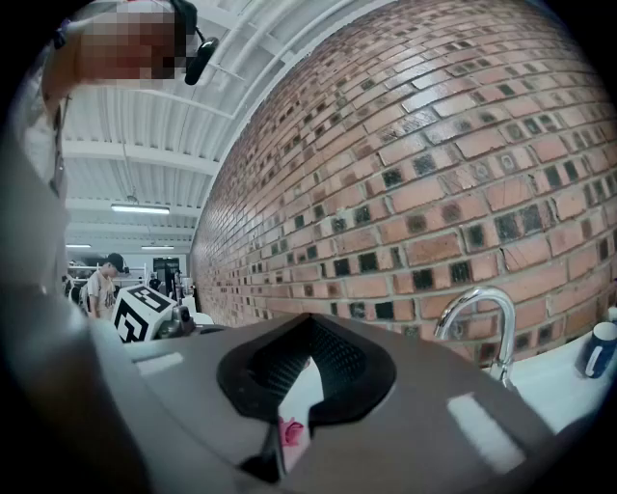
Prompt: Report the depth value at pixel (402, 127). In centimeters, please. Return JSON.
Response: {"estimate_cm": 27.2}

Prompt: What distance is there between pixel (188, 274) and pixel (386, 269)? In centimeters, please. Return JSON.
Response: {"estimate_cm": 547.6}

Prompt: How far is pixel (206, 294) located from pixel (236, 316)? In centimeters, please. Return JSON.
Response: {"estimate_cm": 153.4}

Prompt: Pixel (188, 274) is further than pixel (236, 316) by how much? In centimeters, please. Return JSON.
Response: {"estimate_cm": 284.1}

Prompt: If you measured straight from pixel (402, 127) to pixel (315, 186) with a ruler, what would you get? In centimeters, please. Return JSON.
Response: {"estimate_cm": 30.6}

